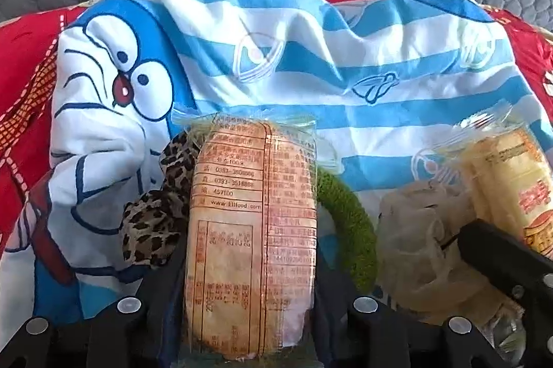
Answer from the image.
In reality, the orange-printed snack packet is 4 centimetres wide.
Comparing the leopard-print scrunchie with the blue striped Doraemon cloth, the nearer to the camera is the leopard-print scrunchie.
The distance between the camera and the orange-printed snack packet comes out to 9 centimetres.
